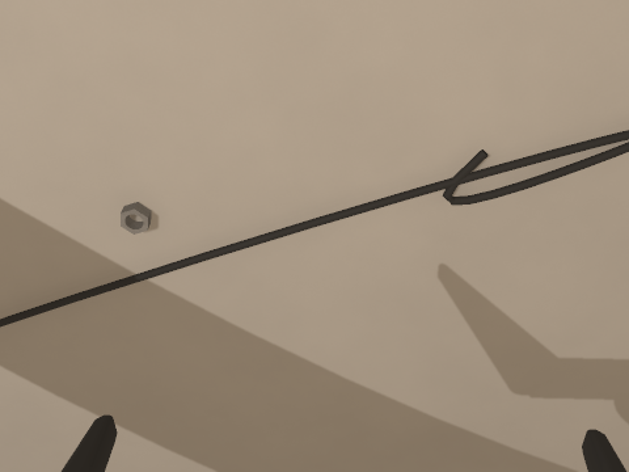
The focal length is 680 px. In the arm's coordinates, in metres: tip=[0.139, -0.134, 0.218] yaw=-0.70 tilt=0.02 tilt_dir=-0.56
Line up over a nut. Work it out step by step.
Nut: pixel (131, 223)
Going straight down, the gripper lands at: (347, 86)
Offset right in the image ≈ -0.102 m
Offset up in the image ≈ -0.069 m
Image right, in the arm's axes = (cos(yaw), sin(yaw)) = (cos(-0.70), sin(-0.70)) = (0.765, -0.644)
Image up, in the arm's axes = (-sin(yaw), cos(yaw)) = (0.644, 0.765)
Move = offset right × image right + offset up × image up = -0.102 × (0.765, -0.644) + (-0.069) × (0.644, 0.765) = (-0.122, 0.013) m
Goal = tip + move = (0.139, -0.134) + (-0.122, 0.013) = (0.017, -0.121) m
Length of the move = √((-0.122)² + 0.013²) = 0.123 m
Lined up to begin with (within 0.02 m)? 0.123 ≥ 0.02, so no
